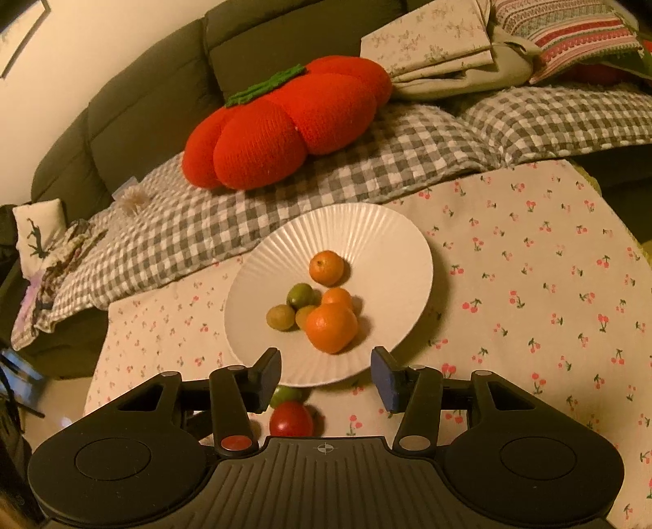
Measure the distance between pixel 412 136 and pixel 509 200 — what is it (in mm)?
162

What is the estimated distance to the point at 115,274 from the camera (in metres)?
0.471

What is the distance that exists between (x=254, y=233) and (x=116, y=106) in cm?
89.3

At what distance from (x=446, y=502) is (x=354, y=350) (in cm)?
20.1

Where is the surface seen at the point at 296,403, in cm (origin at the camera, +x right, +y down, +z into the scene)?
(-2.5, 10.0, 23.4)

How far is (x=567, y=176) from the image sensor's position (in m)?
0.265

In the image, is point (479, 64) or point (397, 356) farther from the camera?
point (479, 64)

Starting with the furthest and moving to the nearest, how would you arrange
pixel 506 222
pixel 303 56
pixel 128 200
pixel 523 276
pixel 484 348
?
pixel 303 56
pixel 128 200
pixel 506 222
pixel 523 276
pixel 484 348

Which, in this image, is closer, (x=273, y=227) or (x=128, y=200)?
(x=273, y=227)

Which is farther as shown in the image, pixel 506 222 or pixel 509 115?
pixel 509 115

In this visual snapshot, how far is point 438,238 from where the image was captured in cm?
31.1

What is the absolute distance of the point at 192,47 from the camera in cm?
65.2

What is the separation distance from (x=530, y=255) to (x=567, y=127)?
9.79 inches

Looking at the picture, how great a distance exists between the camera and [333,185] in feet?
1.248

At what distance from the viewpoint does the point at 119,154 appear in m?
0.808

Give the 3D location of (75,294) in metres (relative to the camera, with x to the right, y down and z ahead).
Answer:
(-0.588, 0.029, 0.533)

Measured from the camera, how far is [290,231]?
1.155 feet

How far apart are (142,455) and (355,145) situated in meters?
0.426

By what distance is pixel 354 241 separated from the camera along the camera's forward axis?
1.059ft

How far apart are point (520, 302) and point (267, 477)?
25.6 centimetres

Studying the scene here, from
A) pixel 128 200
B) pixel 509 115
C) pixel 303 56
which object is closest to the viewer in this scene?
pixel 509 115

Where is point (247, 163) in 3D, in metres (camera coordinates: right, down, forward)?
(-0.098, -0.148, 0.350)

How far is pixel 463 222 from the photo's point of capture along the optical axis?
1.014 feet
